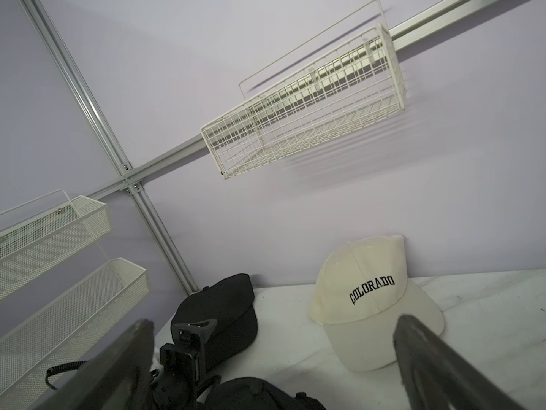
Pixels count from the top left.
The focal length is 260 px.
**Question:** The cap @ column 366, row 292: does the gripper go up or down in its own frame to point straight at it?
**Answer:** The gripper should go down.

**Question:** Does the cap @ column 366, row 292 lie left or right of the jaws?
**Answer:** The cap @ column 366, row 292? right.

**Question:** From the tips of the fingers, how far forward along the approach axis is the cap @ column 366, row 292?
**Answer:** Approximately 25.1 centimeters.

